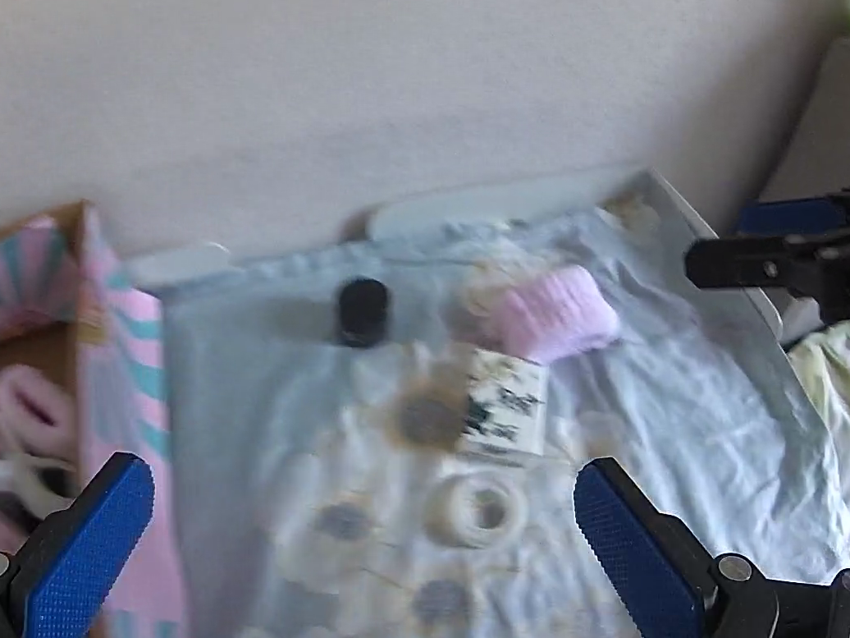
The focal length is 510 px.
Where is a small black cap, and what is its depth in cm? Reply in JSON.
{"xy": [363, 300], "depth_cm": 30.9}
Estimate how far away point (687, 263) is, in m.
0.151
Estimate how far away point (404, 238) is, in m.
0.370
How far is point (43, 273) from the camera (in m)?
0.282
